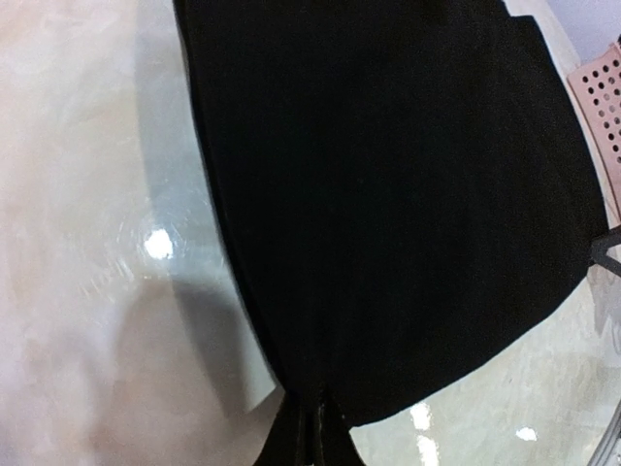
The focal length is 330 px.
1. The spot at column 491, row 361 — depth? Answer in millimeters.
I'd say 136 millimeters.
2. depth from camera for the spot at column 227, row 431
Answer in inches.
The spot at column 227, row 431 sits about 3.4 inches away.
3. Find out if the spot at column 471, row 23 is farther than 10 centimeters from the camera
Yep
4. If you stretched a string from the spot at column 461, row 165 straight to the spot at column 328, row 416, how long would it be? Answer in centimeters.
12.1 centimeters
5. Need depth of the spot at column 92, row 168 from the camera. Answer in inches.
The camera is 3.4 inches from the spot at column 92, row 168.
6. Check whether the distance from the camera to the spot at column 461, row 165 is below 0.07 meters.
Nope
